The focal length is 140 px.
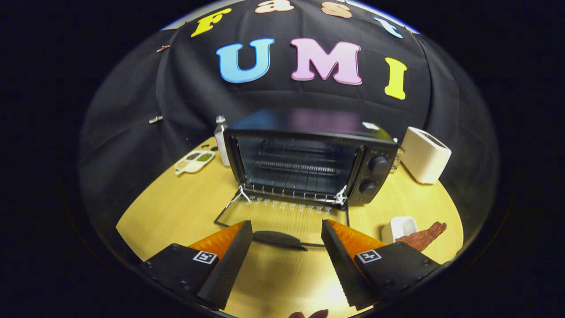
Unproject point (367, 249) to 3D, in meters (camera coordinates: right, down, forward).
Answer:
(0.058, 0.069, 0.074)

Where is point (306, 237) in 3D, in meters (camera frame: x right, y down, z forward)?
(0.034, 0.150, 0.227)

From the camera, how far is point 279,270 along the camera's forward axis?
0.174 meters

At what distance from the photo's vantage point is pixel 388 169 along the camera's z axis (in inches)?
7.98

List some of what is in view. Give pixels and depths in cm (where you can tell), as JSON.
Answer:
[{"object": "bottle", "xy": [221, 138]}, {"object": "wire rack", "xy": [295, 187]}, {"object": "wooden table", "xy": [177, 212], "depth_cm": 26.9}, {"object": "small white dish", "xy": [399, 228]}, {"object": "black toaster oven", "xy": [309, 159]}, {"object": "white toaster", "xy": [426, 154]}]

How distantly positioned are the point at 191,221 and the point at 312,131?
0.330 m

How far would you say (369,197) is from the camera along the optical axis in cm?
24.8

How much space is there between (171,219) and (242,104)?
714 mm

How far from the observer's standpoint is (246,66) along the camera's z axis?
56.3cm

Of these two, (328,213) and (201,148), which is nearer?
(328,213)

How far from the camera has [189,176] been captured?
400mm

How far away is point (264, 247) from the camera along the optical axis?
0.218m

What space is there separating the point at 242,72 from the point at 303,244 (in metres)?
0.850

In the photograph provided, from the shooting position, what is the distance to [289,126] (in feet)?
0.765

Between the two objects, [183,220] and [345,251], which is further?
[183,220]

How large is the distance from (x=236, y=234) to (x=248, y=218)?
175 millimetres

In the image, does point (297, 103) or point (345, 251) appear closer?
point (345, 251)

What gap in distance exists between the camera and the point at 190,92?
0.598m
